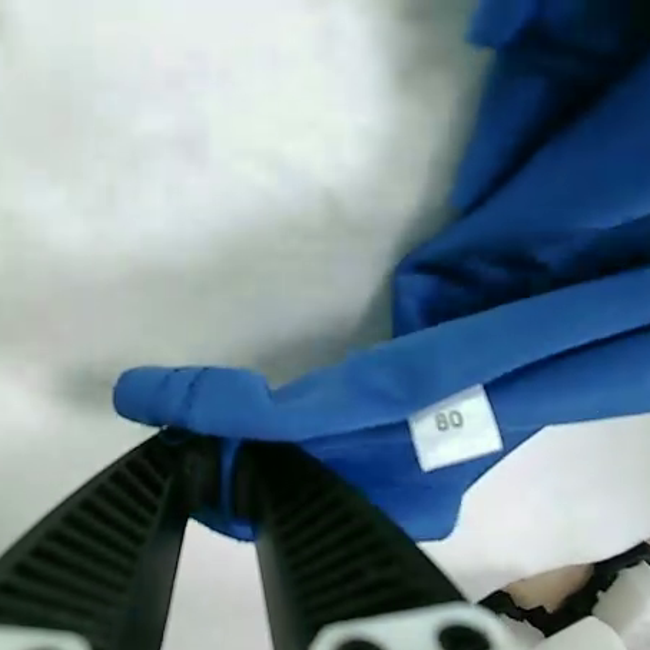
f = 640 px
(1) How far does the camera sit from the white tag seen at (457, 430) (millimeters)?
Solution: 128 mm
